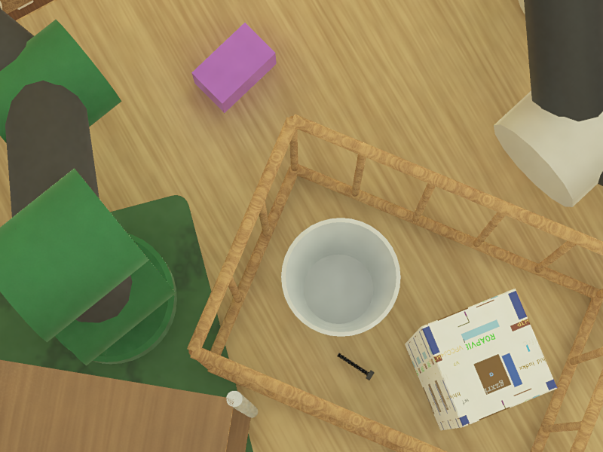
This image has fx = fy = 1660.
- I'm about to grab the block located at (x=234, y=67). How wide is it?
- approx. 0.04 meters
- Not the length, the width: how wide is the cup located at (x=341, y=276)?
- approx. 0.08 meters
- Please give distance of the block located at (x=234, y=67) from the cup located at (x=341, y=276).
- approx. 0.18 meters
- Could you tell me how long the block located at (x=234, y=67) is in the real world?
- approx. 0.06 meters
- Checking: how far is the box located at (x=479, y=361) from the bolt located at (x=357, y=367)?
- approx. 0.19 meters
